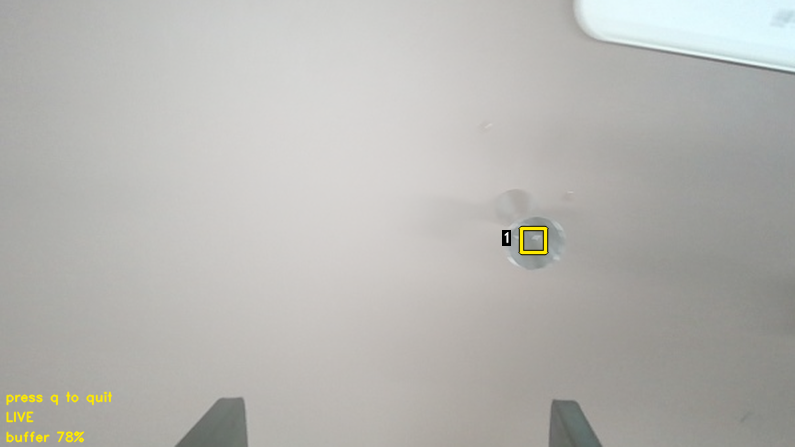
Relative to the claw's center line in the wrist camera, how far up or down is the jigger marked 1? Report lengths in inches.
1.4 inches up in the wrist view.
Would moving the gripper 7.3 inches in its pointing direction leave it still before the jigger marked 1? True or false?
True.
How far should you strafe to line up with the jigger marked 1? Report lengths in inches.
3.8 inches to the right, approximately.
